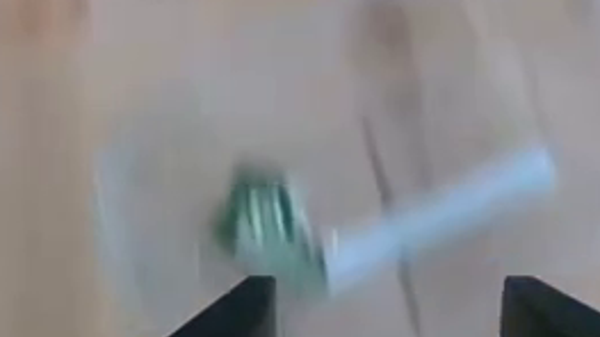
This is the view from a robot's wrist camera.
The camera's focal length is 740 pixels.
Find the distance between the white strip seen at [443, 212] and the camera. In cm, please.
about 21.7cm
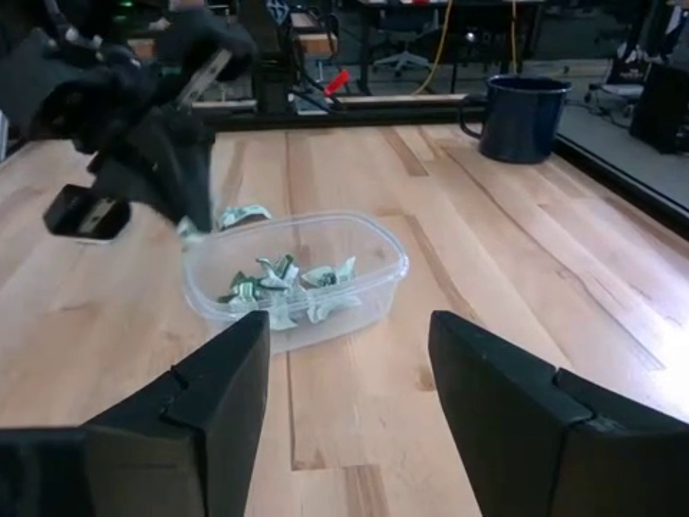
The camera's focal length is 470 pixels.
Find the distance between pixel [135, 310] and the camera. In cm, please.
about 33.0cm
